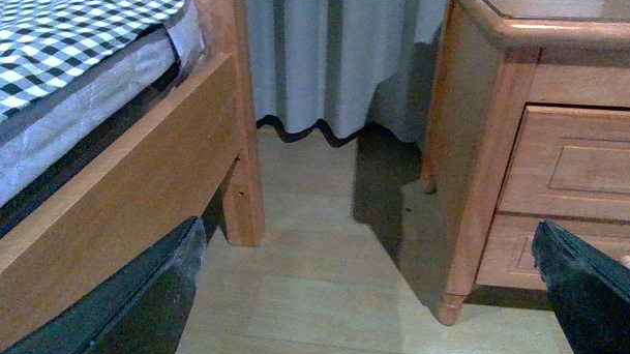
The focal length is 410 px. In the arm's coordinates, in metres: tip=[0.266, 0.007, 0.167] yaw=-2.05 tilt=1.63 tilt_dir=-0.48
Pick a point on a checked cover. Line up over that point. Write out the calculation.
Checked cover: at (71, 24)
Where the gripper would land: below the image
Error right in the image ≈ -0.235 m
Error up in the image ≈ 0.289 m
Image right, in the arm's axes = (cos(yaw), sin(yaw)) = (cos(-2.05), sin(-2.05)) = (-0.461, -0.887)
Image up, in the arm's axes = (-sin(yaw), cos(yaw)) = (0.887, -0.461)
Move = error right × image right + error up × image up = -0.235 × (-0.461, -0.887) + 0.289 × (0.887, -0.461) = (0.365, 0.075) m
Target = tip + move = (0.266, 0.007) + (0.365, 0.075) = (0.631, 0.082) m
Length of the move = √(0.365² + 0.075²) = 0.373 m
Lined up already (within 0.02 m)? 0.373 ≥ 0.02, so no
